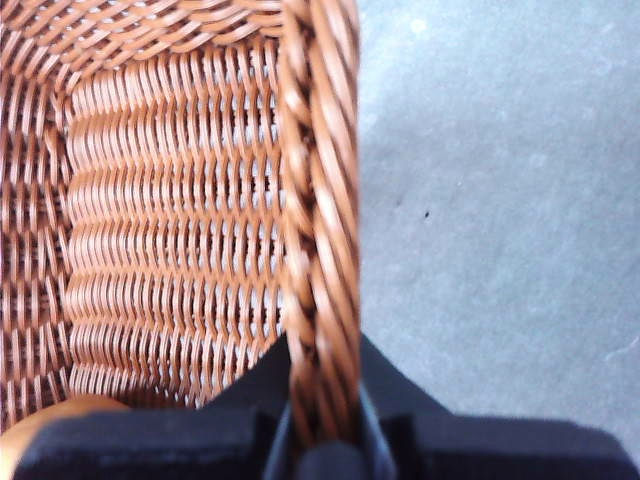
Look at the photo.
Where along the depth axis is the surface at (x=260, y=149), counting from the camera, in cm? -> 17.9 centimeters
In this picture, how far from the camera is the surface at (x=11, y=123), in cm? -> 21.2 centimeters
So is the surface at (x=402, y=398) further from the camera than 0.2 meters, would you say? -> no
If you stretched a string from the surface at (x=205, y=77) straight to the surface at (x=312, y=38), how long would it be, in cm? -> 11.7 centimeters
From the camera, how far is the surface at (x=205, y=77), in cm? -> 19.0 centimeters
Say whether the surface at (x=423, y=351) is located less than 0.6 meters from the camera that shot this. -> yes
